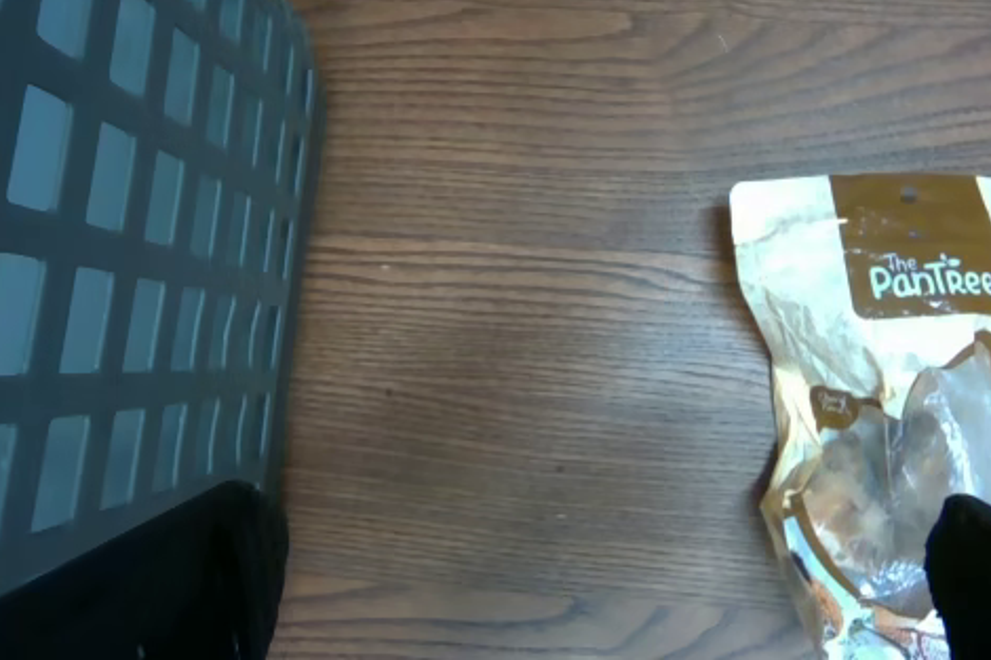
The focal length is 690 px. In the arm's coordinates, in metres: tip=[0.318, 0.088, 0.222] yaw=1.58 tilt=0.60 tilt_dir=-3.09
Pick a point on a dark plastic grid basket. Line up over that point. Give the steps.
Dark plastic grid basket: pixel (125, 100)
Where the gripper would land: (611, 424)
Gap right in the picture ≈ -0.125 m
Gap up in the picture ≈ 0.091 m
Picture right, in the arm's axes = (cos(yaw), sin(yaw)) = (cos(1.58), sin(1.58)) = (-0.009, 1.000)
Picture up, in the arm's axes = (-sin(yaw), cos(yaw)) = (-1.000, -0.009)
Move = gap right · picture right + gap up · picture up = -0.125 · (-0.009, 1.000) + 0.091 · (-1.000, -0.009) = (-0.090, -0.126) m
Target = tip + move = (0.318, 0.088) + (-0.090, -0.126) = (0.228, -0.038) m
Length of the move = √((-0.090)² + (-0.126)²) = 0.155 m
Already lined up (within 0.02 m)? 0.155 ≥ 0.02, so no
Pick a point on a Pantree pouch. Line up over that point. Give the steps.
Pantree pouch: pixel (899, 266)
Where the gripper would land: (611, 424)
Gap right in the picture ≈ 0.119 m
Gap up in the picture ≈ 0.068 m
Picture right, in the arm's axes = (cos(yaw), sin(yaw)) = (cos(1.58), sin(1.58)) = (-0.009, 1.000)
Picture up, in the arm's axes = (-sin(yaw), cos(yaw)) = (-1.000, -0.009)
Move = gap right · picture right + gap up · picture up = 0.119 · (-0.009, 1.000) + 0.068 · (-1.000, -0.009) = (-0.069, 0.118) m
Target = tip + move = (0.318, 0.088) + (-0.069, 0.118) = (0.249, 0.206) m
Length of the move = √((-0.069)² + 0.118²) = 0.137 m
Already lined up (within 0.02 m)? 0.137 ≥ 0.02, so no
